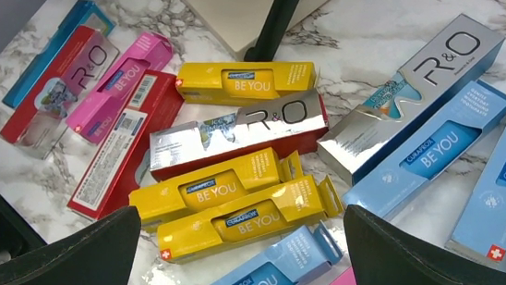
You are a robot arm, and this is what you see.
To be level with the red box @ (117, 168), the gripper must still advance 6.7 inches.
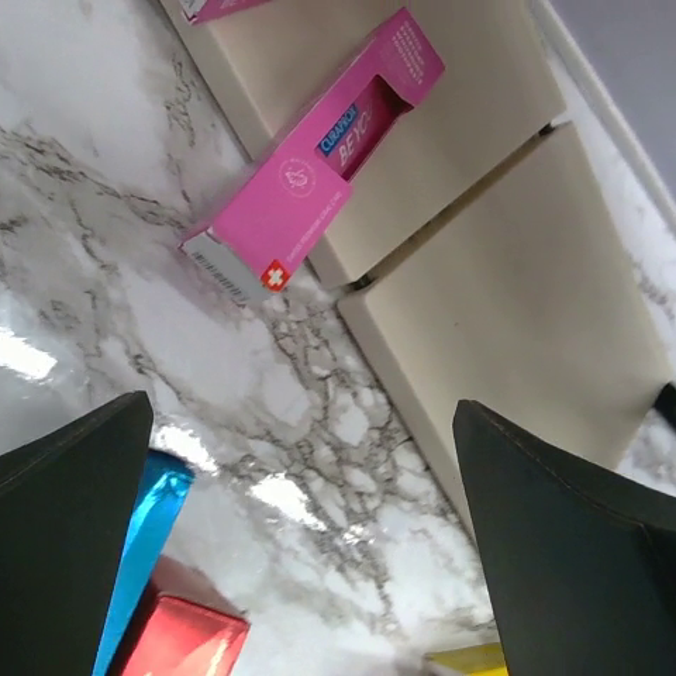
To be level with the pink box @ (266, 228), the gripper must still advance 3.3 inches.
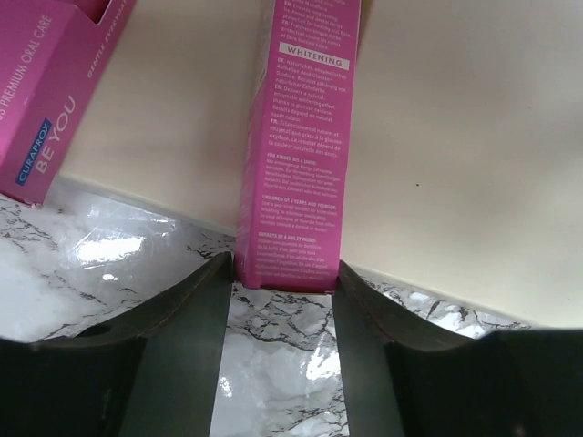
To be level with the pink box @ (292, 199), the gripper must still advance 0.3 inches.
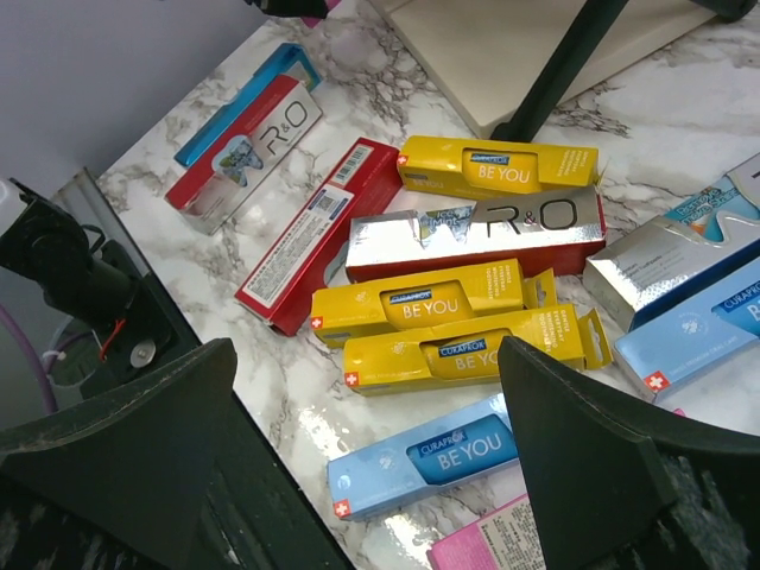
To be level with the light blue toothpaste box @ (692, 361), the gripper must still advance 2.0 inches.
